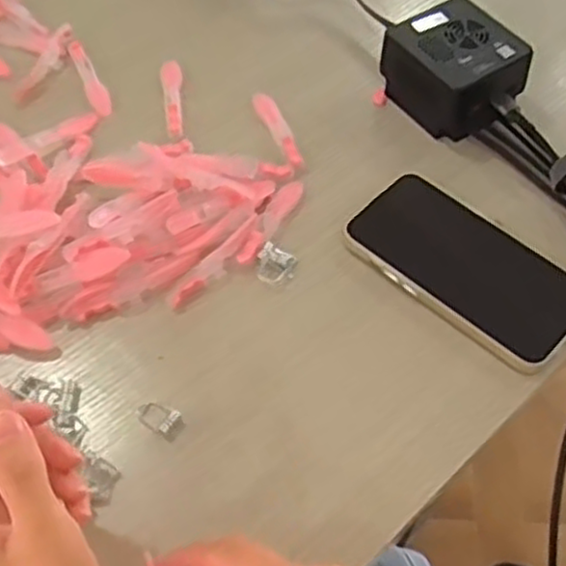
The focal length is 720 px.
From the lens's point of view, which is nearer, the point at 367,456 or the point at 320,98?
the point at 367,456

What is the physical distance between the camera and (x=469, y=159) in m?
0.488

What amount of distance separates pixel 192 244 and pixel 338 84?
0.178m

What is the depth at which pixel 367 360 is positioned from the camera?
0.405 metres

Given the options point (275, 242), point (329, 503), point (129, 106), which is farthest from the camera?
point (129, 106)

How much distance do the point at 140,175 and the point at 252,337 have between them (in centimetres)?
13.2

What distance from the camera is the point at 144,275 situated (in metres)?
0.432

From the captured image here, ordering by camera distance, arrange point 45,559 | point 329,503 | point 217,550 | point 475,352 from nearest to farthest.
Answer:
1. point 45,559
2. point 217,550
3. point 329,503
4. point 475,352

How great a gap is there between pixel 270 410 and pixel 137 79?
0.275m

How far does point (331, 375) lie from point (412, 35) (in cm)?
24.4

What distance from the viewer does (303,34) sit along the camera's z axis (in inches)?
22.10

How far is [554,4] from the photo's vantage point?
0.587 m

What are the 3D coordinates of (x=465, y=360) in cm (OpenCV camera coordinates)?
(10.4, 4.4, 40.4)

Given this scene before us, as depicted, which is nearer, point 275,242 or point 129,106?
point 275,242

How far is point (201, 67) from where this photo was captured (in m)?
0.537

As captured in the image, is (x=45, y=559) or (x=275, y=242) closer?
(x=45, y=559)

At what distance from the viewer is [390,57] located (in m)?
0.498

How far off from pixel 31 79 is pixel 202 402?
0.944 feet

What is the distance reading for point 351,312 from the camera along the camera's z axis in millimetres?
422

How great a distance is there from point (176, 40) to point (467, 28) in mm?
212

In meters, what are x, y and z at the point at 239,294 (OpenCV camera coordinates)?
(-0.025, 0.007, 0.428)

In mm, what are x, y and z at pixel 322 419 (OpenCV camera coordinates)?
(21, 74, 386)

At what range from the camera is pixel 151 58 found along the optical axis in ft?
1.787
